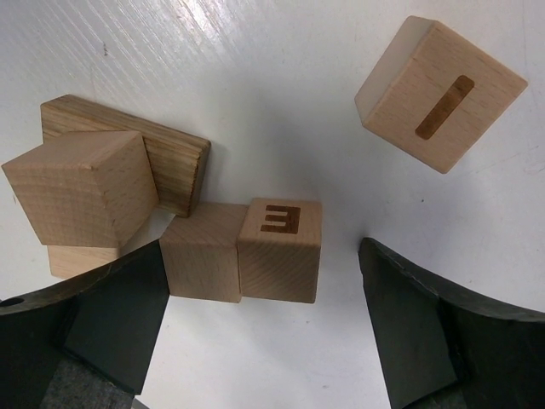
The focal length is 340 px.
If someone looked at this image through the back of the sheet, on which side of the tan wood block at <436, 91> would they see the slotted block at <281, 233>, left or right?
right
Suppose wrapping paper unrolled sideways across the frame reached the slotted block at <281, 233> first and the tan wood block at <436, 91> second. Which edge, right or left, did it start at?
left
